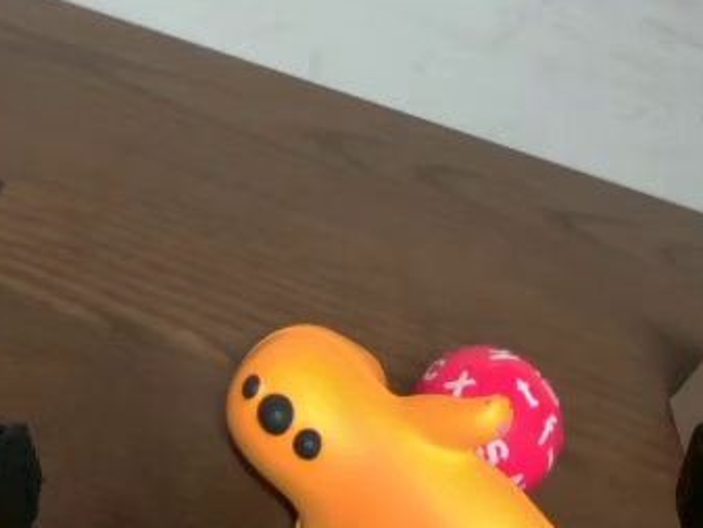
From the camera's point of view, which is nearer: the point at (668, 124) or the point at (336, 270)? Reply in plain English.
=> It's the point at (336, 270).
In the actual world, the point at (468, 151) is how far from the point at (336, 270)? Reply in plain English.
=> Approximately 235 mm.
If I'm looking through this camera, how far away is the point at (30, 1)? Reply in plain English.
=> Roughly 552 mm.
What margin of depth does the point at (468, 151) have over the point at (71, 222)? Reply in plain English.
=> Estimated 220 mm.
What distance separates the point at (30, 1) from the point at (668, 124)? Reply in plain English.
=> Roughly 557 mm.
Estimate how far from the lens the point at (165, 28) is. Reply in plain English.
=> 578 mm or so.
